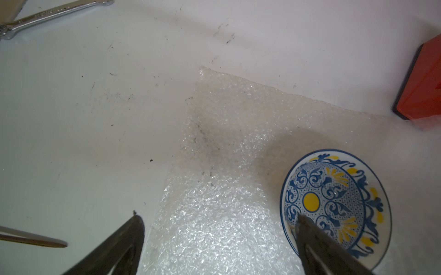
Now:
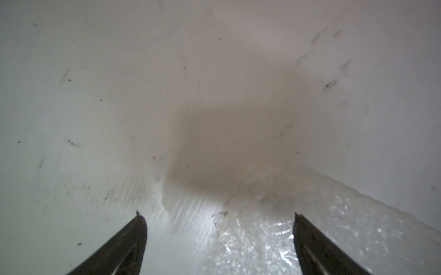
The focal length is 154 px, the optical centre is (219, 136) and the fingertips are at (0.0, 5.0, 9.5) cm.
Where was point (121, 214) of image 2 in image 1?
[137, 105]
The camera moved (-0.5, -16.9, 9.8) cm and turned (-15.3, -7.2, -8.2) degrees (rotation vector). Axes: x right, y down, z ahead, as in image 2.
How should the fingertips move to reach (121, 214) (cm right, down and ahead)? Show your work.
Same point in image 1: (137, 105)
Lens distortion: small
Corrected for the turn = (137, 105) rotated by (15.3, 7.2, 8.2) degrees = (162, 51)
Shift in y = 51 − 214 = -163 px
Pixels from centre = 51 − 136 = -85 px
Depth = (focal length × move down − pixels from centre × move ahead) / shift = (154 × (-16.9) − (-85) × 9.8) / (-163) = (-2602.6 − (-833)) / (-163) = -1769.6 / (-163) = 10.9 cm
Right of the camera ≈ -6.9 cm
Down from the camera ≈ 5.2 cm
From the fingertips = (right, down, depth) − fingertips = (-6.9, 5.2, 10.9) − (0.0, 5.0, 9.5) = (-6.9, 0.2, 1.4) cm
Would the fingertips close on that exact spot? no
